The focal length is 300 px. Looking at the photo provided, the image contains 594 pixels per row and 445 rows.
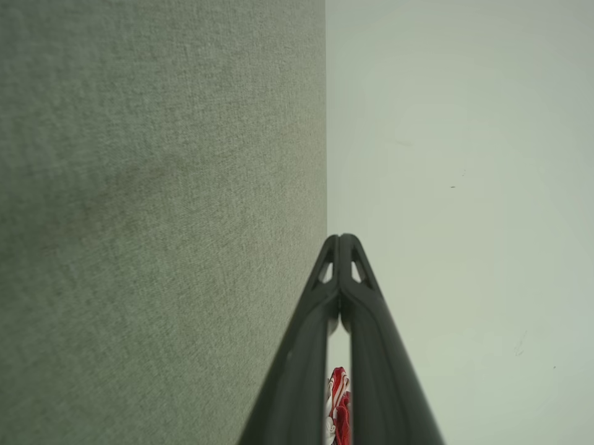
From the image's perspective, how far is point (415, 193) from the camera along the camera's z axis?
0.39 m

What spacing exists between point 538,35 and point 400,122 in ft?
0.59

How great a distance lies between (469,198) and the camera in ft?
1.20

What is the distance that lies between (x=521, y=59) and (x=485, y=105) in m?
0.06

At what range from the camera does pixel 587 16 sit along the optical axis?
28.2 centimetres

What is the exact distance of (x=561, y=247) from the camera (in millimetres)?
343

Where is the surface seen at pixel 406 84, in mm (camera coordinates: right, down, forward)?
(134, -169, 351)

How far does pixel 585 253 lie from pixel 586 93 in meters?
0.20

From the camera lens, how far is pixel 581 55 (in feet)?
0.93

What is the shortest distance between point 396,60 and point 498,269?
304mm

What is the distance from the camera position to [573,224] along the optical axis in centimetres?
33.2

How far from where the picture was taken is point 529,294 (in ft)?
1.23

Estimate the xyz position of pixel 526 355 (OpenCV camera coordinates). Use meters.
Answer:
(0.344, 0.202, 0.414)

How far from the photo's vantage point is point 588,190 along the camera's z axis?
315 millimetres
